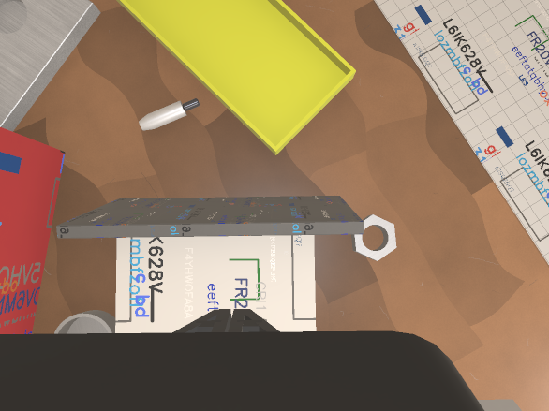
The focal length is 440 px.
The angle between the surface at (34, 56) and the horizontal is 0°.
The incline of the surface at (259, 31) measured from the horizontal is 0°.
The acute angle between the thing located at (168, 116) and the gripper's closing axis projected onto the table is 23°.
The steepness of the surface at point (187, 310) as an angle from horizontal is 0°.
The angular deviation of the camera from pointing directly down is 4°.
